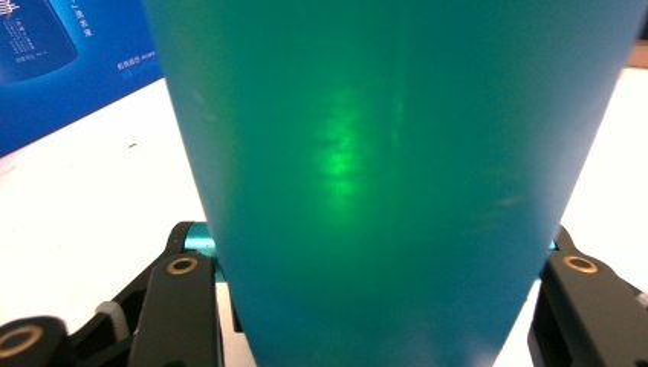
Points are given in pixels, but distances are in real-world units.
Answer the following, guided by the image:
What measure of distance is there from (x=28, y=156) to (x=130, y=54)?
0.137m

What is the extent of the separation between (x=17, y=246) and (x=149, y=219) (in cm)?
7.0

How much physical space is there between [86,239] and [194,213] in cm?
6.0

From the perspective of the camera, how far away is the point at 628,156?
221 mm

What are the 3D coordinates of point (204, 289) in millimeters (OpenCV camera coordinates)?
(-24, 22, 67)

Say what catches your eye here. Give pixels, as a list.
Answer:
- bottle (382, 190)

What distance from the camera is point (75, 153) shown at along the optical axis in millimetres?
258

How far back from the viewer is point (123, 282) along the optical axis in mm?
164

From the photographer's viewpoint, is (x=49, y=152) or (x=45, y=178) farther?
(x=49, y=152)

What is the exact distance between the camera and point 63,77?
28.3 cm

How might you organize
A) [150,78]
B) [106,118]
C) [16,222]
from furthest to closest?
[150,78] → [106,118] → [16,222]

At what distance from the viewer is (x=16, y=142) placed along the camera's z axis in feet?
0.866

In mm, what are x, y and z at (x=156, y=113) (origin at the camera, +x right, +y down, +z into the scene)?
(-153, -64, 304)

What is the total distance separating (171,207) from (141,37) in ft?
0.762

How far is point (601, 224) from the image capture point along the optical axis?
0.583 feet

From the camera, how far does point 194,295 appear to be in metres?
0.065

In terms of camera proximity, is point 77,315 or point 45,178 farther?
point 45,178

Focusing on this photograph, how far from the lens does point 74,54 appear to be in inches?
11.26
